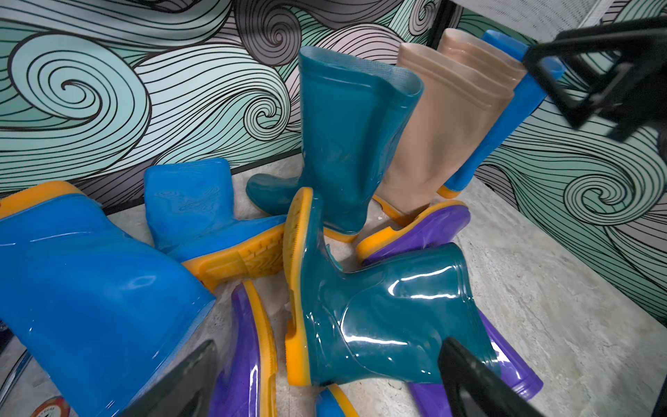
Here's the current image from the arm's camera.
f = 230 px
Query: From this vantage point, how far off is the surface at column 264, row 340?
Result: 10.5 in
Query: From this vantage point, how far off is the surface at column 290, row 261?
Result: 10.8 in
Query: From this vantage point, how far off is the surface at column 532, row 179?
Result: 22.7 in
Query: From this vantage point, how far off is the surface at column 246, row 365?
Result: 10.2 in
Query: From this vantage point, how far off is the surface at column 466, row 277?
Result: 13.4 in
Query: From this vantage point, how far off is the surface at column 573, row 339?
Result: 15.2 in
